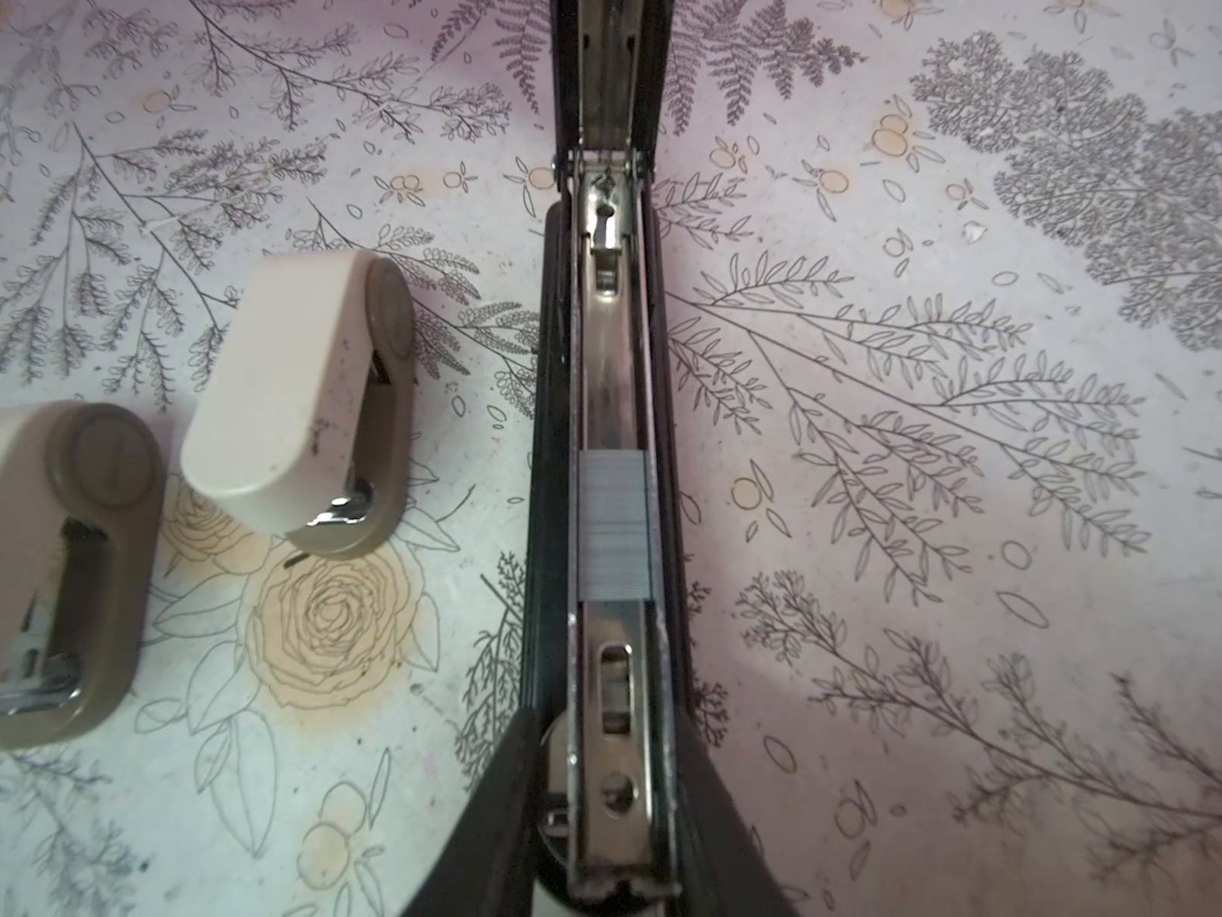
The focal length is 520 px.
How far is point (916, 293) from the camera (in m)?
0.142
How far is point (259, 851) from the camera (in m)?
0.103
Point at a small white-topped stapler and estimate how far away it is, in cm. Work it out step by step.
Pixel: (20, 494)
Endpoints: (19, 407), (19, 746)
Apparent size = 746 - 407 = 339 px
True size ≈ 6.3 cm
Depth = focal length * true size / apparent size = 520 * 6.3 / 339 = 9.7 cm
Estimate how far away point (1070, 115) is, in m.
0.162
